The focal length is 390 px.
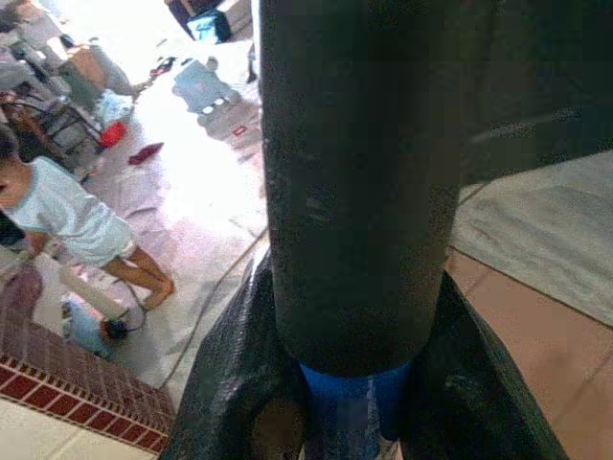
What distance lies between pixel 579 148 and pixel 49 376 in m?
1.289

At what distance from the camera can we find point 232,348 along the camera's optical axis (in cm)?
6.0

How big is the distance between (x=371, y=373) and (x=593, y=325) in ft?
3.058

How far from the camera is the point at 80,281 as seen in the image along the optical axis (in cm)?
129.4

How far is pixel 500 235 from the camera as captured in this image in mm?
963

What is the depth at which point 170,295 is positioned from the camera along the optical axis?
1386mm

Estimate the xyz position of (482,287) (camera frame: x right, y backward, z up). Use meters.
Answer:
(0.412, -0.902, -0.145)

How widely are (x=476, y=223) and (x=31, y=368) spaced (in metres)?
1.030

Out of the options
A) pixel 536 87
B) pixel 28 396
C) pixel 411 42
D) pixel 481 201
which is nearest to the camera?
pixel 411 42

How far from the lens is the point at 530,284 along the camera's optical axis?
0.863 meters

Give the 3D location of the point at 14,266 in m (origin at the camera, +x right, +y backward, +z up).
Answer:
(-0.766, -1.024, -0.111)

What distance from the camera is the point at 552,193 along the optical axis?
3.198 feet

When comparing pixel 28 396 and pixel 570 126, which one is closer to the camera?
pixel 28 396

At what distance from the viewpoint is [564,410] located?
71.1cm

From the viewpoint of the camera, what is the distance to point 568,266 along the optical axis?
853mm

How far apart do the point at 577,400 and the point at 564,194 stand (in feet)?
1.606

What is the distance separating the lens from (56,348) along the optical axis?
84.6 cm

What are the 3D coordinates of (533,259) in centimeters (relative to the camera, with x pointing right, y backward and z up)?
(52.7, -89.2, -7.9)

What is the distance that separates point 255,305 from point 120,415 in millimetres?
953

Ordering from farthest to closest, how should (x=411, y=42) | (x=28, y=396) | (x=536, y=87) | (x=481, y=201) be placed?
(x=481, y=201) > (x=536, y=87) > (x=28, y=396) > (x=411, y=42)

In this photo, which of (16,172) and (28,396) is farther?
(16,172)

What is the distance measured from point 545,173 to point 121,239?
124.6cm
